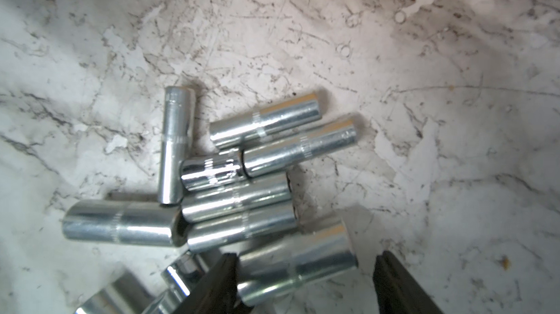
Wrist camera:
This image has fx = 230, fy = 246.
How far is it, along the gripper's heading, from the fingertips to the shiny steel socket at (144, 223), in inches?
~0.2 inches
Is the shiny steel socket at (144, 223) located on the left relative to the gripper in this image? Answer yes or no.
yes
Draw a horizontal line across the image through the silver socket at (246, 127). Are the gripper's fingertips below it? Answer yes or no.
yes
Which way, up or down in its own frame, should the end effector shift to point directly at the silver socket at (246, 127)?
up
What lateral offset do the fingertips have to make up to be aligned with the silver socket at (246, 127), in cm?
left 2.8 centimetres
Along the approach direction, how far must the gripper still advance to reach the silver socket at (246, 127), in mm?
~28 millimetres
